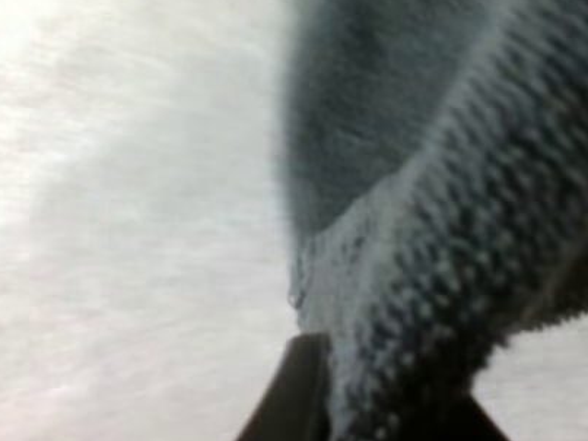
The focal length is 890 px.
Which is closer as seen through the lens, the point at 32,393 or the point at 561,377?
the point at 561,377

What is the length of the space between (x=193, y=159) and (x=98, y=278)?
0.079 metres

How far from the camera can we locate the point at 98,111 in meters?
0.368

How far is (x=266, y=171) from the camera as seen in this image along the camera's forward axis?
0.931 feet

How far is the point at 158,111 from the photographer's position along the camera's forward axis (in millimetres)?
333

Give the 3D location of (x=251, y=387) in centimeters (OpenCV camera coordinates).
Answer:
(-1.4, 5.4, 28.8)

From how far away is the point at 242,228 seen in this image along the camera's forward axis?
0.293 metres

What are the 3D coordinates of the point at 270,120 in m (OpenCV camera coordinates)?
(-0.007, -0.032, 0.282)

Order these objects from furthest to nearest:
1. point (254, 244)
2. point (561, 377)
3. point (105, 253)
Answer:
point (105, 253) → point (254, 244) → point (561, 377)

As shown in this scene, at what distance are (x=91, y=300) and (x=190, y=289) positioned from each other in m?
0.072

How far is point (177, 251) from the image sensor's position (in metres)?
0.322

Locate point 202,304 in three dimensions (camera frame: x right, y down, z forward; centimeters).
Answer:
(-3.2, 2.9, 31.0)

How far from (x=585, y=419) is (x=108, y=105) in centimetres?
23.3

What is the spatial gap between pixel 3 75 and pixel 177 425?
0.214 m

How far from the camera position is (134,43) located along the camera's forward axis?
347 mm

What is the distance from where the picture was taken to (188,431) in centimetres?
31.4

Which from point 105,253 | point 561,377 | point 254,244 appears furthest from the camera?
point 105,253

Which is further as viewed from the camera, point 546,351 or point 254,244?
point 254,244

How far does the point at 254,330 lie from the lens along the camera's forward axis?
287mm

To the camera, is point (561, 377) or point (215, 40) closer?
point (561, 377)

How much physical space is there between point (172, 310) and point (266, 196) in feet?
0.216

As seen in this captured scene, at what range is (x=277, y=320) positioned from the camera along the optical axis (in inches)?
10.95

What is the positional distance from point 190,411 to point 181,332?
0.027m
